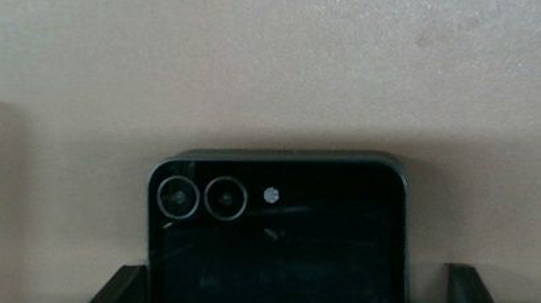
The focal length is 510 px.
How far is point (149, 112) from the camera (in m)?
0.15
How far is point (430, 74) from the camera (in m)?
0.14
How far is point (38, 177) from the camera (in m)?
0.16
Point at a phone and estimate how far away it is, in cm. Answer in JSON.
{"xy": [279, 247], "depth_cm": 13.2}
